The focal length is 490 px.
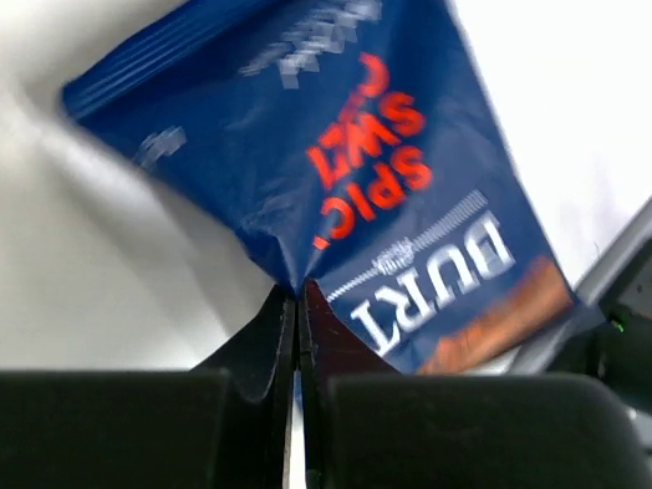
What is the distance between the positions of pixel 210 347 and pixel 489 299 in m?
0.10

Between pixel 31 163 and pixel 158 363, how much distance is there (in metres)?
0.07

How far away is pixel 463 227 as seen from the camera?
16.6 centimetres

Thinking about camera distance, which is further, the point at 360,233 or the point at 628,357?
the point at 628,357

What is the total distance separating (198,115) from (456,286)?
0.10m

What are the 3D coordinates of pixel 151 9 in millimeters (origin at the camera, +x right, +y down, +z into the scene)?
(-48, -64, 127)

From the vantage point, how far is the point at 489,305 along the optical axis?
180 mm

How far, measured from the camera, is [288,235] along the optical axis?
5.21 inches

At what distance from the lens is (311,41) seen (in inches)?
5.14

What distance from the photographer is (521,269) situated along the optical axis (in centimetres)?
18.3

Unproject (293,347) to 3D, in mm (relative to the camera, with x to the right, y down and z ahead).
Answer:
(-6, 20, 95)

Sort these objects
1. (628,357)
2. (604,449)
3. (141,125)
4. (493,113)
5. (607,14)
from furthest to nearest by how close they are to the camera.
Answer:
(628,357), (607,14), (493,113), (141,125), (604,449)

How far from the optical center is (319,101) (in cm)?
13.4

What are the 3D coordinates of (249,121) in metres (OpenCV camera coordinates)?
(-0.020, -0.033, 0.127)

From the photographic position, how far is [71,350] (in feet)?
0.43

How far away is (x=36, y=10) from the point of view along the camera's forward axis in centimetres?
11.1

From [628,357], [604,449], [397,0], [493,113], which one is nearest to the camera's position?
[604,449]

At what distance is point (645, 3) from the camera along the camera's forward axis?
0.31 metres

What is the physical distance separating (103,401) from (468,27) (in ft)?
0.72

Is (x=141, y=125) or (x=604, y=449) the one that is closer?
(x=604, y=449)

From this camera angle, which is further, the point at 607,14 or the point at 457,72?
the point at 607,14

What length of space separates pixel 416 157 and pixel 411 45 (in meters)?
0.03

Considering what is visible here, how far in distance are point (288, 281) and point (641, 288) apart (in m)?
0.34
